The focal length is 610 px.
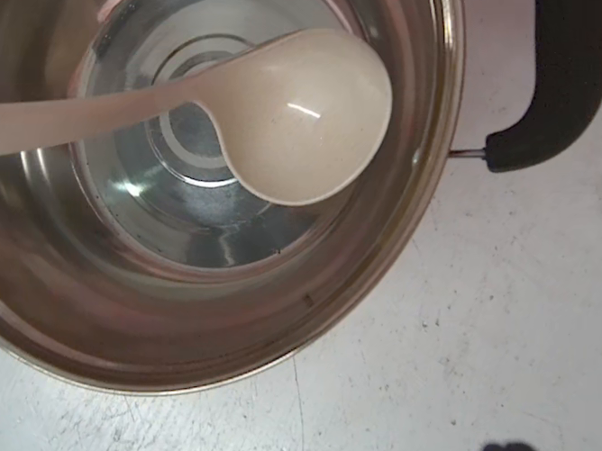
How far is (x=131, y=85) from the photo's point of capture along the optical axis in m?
0.37

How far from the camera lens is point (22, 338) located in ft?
0.84

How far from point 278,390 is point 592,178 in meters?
0.19

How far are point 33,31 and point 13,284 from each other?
0.15 m

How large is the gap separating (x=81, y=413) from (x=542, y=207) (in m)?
0.28

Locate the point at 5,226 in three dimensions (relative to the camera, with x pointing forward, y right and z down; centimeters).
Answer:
(29.6, -15.4, 0.1)

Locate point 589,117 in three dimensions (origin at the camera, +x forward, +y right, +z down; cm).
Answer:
(22.2, 9.5, -3.6)

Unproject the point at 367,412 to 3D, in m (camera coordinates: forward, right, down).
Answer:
(0.344, 0.030, 0.089)

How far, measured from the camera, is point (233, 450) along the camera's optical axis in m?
0.35

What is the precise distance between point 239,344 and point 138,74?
0.19 metres

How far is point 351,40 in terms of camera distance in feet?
0.92

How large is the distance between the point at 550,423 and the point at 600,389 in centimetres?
2.8

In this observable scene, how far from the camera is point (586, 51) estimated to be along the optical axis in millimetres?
220

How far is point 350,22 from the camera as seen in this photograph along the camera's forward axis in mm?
331

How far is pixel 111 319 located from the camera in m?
0.28

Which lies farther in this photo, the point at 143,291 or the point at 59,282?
the point at 143,291

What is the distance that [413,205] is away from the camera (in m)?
0.23

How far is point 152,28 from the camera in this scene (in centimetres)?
36.5

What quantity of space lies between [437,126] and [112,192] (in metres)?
0.21
